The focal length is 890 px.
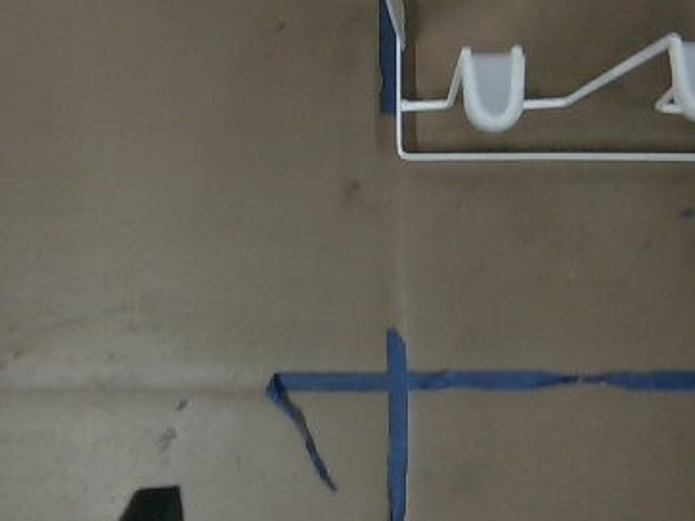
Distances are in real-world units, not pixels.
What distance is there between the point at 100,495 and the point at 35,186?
163 millimetres

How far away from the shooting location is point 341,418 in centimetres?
45.9

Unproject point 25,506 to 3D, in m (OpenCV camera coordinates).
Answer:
(-0.166, 0.127, 0.481)

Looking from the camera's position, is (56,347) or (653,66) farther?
(56,347)

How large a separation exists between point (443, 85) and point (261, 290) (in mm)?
139

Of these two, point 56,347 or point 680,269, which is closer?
point 680,269

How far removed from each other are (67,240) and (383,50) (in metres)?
0.191

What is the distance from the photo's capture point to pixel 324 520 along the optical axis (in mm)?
464

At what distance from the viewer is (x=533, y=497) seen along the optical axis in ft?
1.478

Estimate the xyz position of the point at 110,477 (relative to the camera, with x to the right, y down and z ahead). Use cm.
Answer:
(-12.2, 11.1, 47.5)

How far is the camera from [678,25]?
42.6 cm

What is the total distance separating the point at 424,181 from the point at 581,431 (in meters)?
0.147

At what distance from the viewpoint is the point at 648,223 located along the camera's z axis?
435mm

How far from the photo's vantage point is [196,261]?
0.463 metres

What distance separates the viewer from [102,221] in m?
0.467

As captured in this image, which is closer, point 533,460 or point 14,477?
point 533,460

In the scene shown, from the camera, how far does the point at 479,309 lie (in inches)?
17.63

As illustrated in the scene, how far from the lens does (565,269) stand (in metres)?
0.441

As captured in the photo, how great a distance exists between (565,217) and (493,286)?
5.0 cm

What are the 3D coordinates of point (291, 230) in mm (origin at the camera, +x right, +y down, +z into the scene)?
(-28, -15, 456)

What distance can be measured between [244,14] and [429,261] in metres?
0.159
